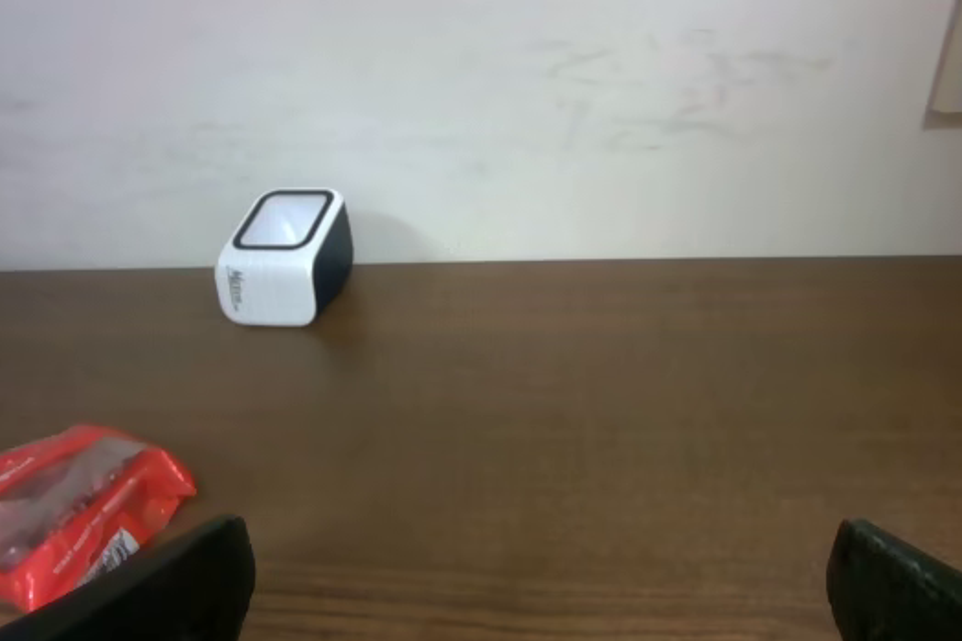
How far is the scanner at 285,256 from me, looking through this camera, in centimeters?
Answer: about 50.5 centimeters
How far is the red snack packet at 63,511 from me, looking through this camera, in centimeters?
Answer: about 28.7 centimeters
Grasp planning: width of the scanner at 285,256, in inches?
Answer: about 4.8 inches
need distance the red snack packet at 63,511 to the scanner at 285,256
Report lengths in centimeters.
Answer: about 26.6 centimeters
